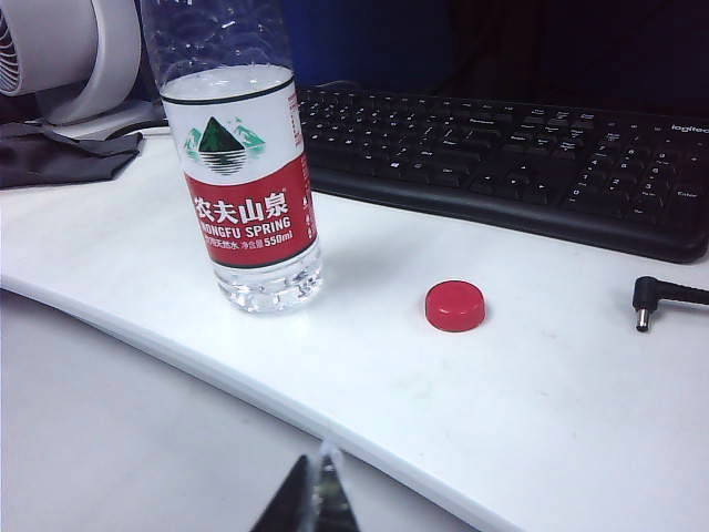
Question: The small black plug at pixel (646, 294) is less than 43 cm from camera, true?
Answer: Yes

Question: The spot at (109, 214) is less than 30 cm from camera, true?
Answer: No

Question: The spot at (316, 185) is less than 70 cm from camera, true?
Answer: Yes

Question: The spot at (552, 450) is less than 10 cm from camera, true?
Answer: No

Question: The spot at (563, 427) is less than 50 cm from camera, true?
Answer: Yes

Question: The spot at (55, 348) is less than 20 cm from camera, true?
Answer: No

